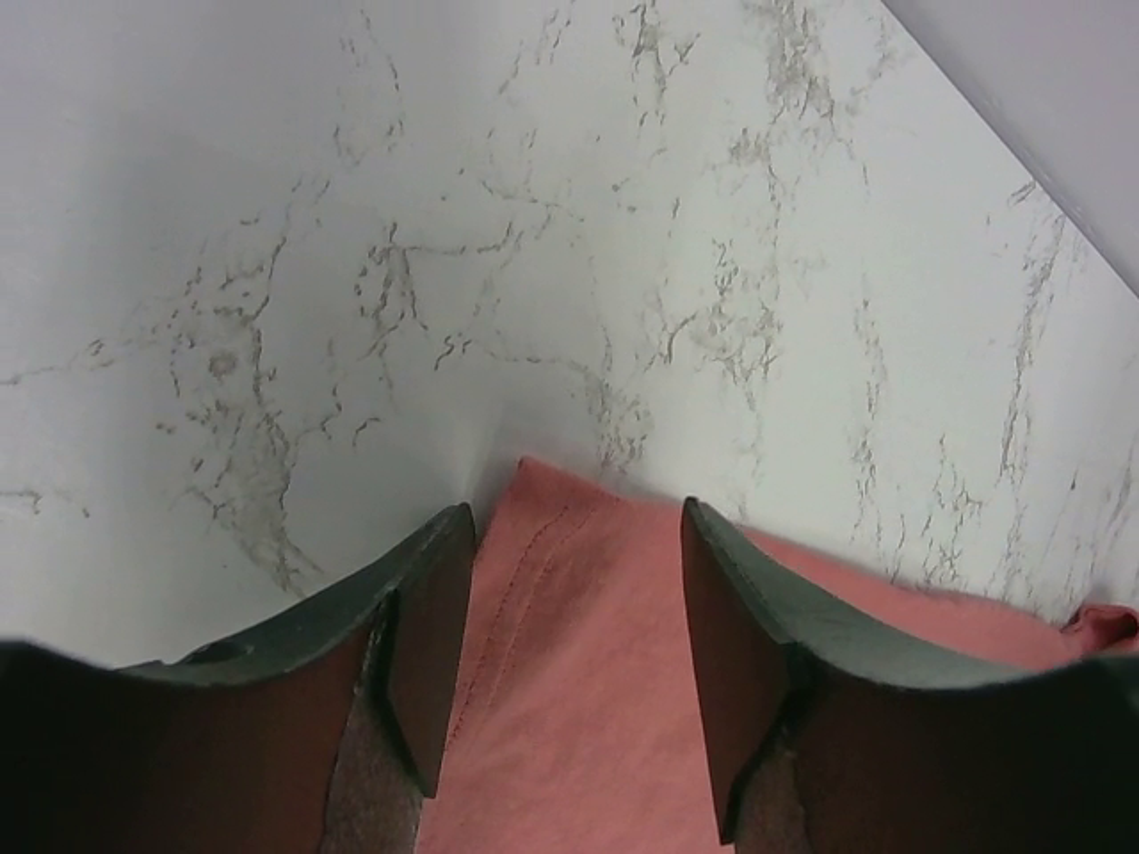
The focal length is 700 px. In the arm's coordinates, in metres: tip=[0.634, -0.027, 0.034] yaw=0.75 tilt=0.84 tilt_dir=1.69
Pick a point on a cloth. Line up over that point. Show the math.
Cloth: at (575, 746)
Where the gripper would land: (541, 500)
Error right in the image: about 0.011 m
Error up in the image: about -0.073 m
Image right, in the arm's axes = (cos(yaw), sin(yaw)) = (cos(0.75), sin(0.75)) = (0.732, 0.682)
Image up, in the arm's axes = (-sin(yaw), cos(yaw)) = (-0.682, 0.732)
Move = error right * image right + error up * image up = 0.011 * (0.732, 0.682) + (-0.073) * (-0.682, 0.732) = (0.058, -0.046) m
Target = tip + move = (0.634, -0.027) + (0.058, -0.046) = (0.692, -0.073) m
Distance to move = sqrt(0.058^2 + (-0.046)^2) = 0.074 m
Lined up before the move (within 0.02 m)? 0.074 >= 0.02, so no
